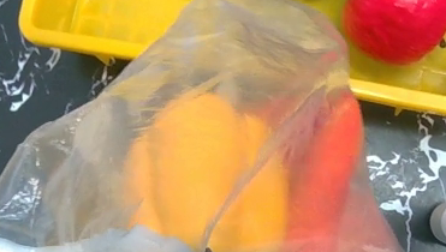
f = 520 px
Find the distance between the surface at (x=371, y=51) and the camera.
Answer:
Approximately 0.40 metres.
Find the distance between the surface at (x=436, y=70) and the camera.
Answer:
Approximately 0.43 metres.
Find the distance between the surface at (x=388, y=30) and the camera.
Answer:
Approximately 0.38 metres.
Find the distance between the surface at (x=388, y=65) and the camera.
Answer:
Approximately 0.43 metres.
